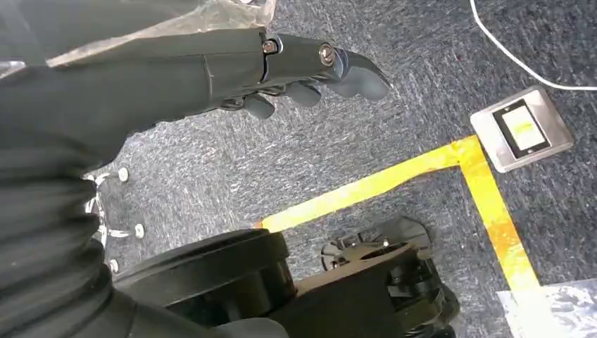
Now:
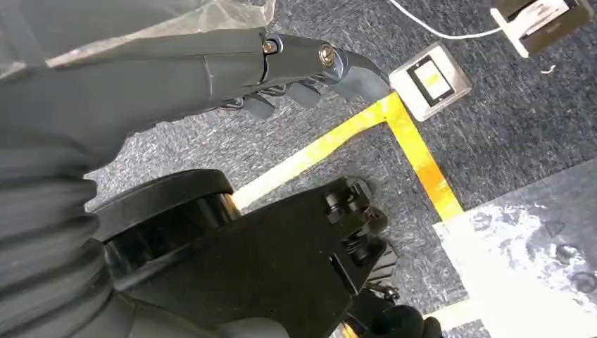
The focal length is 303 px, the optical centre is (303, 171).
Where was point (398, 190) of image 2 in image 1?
[461, 244]
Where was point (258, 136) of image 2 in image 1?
[316, 158]
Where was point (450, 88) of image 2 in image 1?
[544, 140]
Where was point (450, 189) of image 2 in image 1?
[527, 255]
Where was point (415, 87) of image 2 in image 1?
[500, 133]
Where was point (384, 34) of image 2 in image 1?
[472, 70]
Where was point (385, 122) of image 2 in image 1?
[458, 167]
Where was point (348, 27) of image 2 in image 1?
[431, 57]
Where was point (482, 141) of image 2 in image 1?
[578, 208]
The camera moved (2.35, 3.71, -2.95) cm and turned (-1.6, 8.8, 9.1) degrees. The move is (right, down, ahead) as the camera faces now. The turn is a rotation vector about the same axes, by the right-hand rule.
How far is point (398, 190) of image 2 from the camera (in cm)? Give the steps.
Same point in image 1: (461, 244)
Lens distortion: small
Without the rotation = (461, 244) rotated by (1.6, -8.8, -9.1) degrees = (413, 210)
Shift in y = 210 - 190 = 20 px
Pixels from centre = 210 - 171 = 39 px
Depth = (focal length * move down - pixels from centre * move ahead) / shift = (303 * 3.71 - 39 * (-2.95)) / 20 = (1124.13 - (-115.05)) / 20 = 1239.18 / 20 = 62.0 cm
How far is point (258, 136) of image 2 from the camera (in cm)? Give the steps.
Same point in image 1: (316, 158)
Lens distortion: small
Without the rotation = (316, 158) rotated by (1.6, -8.8, -9.1) degrees = (267, 151)
Shift in y = 151 - 136 = 15 px
Pixels from centre = 151 - 171 = -20 px
Depth = (focal length * move down - pixels from centre * move ahead) / shift = (303 * 3.71 - (-20) * (-2.95)) / 15 = (1124.13 - 59) / 15 = 1065.13 / 15 = 71.0 cm
